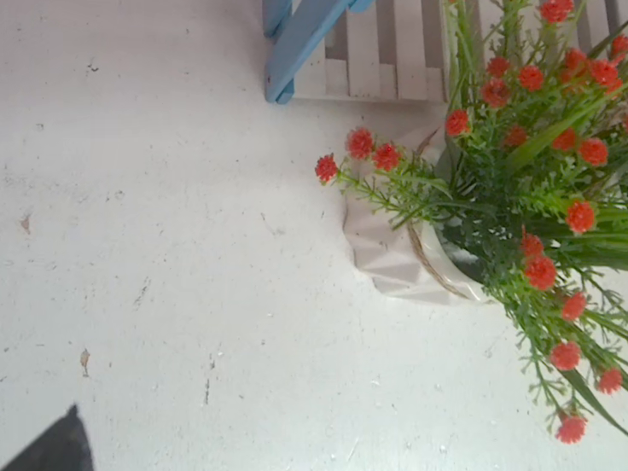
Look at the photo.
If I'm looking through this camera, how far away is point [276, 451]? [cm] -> 30.6
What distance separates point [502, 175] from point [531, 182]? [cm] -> 1.1
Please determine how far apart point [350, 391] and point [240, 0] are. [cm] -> 20.6
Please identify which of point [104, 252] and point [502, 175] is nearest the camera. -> point [502, 175]
